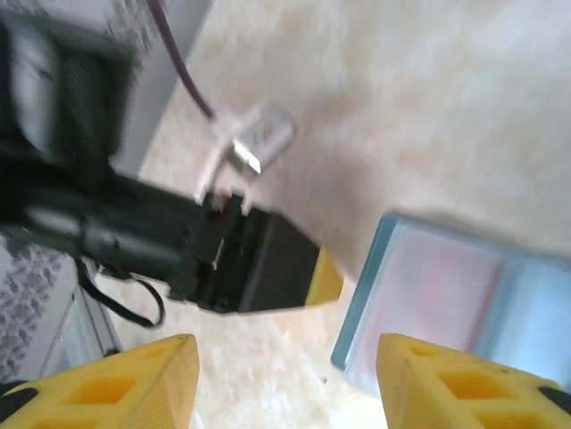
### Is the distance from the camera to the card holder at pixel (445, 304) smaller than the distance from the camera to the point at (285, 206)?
yes

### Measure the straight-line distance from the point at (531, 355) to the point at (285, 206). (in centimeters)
19.9 cm

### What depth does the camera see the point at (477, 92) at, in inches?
8.4 in

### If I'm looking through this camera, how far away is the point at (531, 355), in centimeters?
15.5 cm

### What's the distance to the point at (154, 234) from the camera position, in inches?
7.4 in

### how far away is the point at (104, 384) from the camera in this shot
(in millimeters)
71 mm

